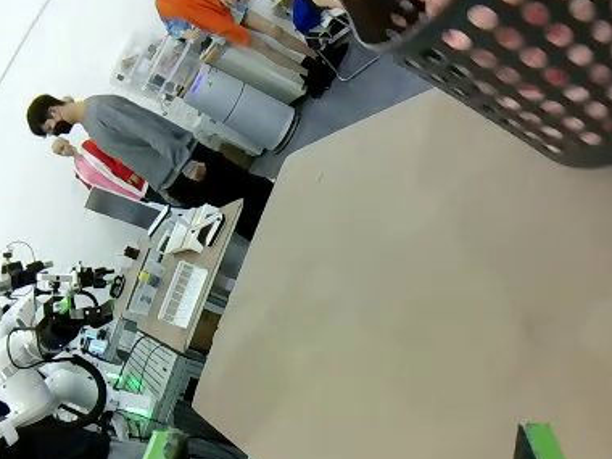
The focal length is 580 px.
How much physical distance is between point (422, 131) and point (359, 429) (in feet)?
1.375

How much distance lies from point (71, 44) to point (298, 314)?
397.9 cm

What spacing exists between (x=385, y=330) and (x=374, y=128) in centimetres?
40.8

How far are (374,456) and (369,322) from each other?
0.180m

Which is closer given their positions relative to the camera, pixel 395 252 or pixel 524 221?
pixel 524 221

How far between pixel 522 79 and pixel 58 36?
442.5 cm

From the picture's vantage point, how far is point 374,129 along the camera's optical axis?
3.133 feet

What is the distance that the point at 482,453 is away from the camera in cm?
45.7

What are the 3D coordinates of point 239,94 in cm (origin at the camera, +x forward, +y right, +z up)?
(415.6, -48.7, 98.7)

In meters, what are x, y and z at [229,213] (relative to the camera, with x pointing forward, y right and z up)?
(2.350, -0.310, 0.067)

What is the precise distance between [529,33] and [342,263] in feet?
1.749

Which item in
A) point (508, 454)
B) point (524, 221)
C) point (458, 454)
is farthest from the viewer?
point (524, 221)

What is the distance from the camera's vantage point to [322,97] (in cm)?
433.1

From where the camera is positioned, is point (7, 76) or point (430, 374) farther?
point (7, 76)

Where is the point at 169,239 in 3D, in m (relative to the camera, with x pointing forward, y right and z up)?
(3.039, -0.721, -0.044)

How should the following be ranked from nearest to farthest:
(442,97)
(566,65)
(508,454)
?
1. (566,65)
2. (508,454)
3. (442,97)

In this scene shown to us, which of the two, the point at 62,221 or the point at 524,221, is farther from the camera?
the point at 62,221

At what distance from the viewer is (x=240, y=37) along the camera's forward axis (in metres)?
3.940

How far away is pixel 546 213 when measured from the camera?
20.48 inches

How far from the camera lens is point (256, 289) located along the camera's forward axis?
1.112m

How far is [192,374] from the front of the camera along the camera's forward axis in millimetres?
2071

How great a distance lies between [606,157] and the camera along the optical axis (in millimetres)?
430

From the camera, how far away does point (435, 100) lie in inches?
31.98
